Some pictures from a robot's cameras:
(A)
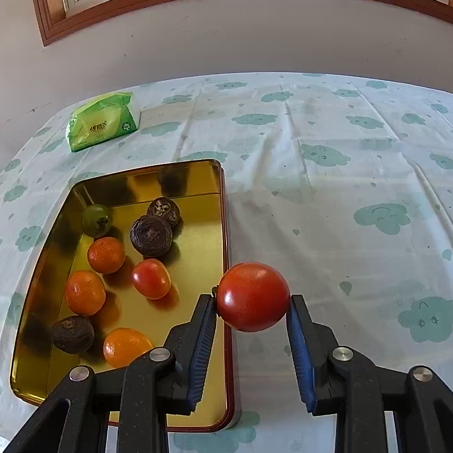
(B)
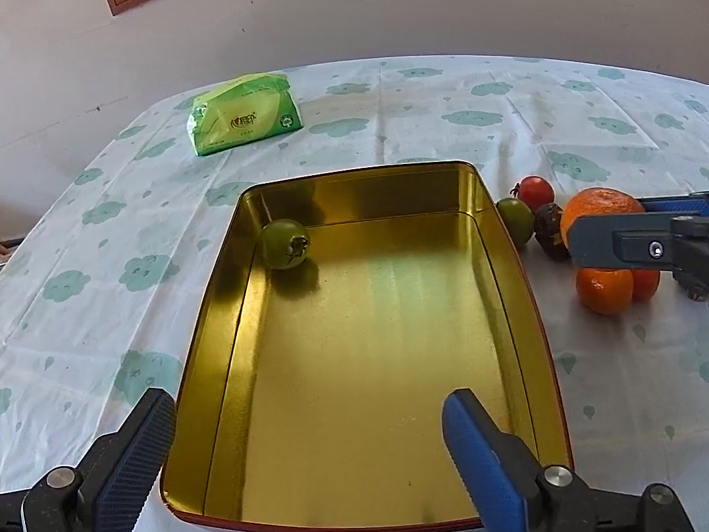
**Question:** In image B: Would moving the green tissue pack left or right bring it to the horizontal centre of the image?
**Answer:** right

